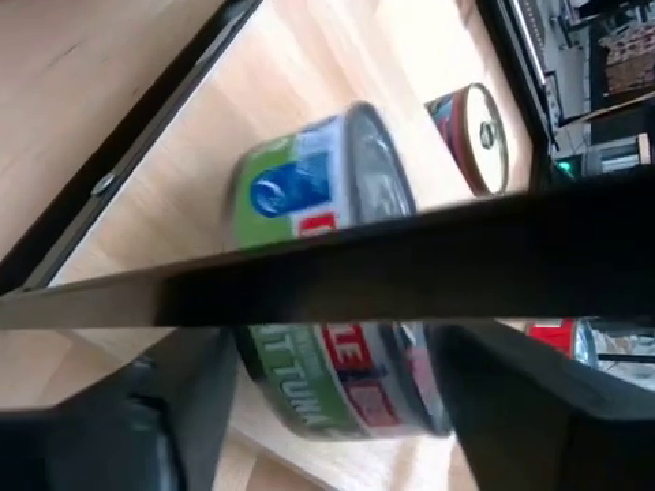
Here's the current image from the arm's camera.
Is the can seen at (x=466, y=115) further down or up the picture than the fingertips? In the picture, the can seen at (x=466, y=115) appears further up.
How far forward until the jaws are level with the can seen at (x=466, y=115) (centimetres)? That'd be 21.9 centimetres.
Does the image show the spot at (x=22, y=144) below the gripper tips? No.
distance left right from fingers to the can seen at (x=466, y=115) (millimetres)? Maybe 111 millimetres to the right.
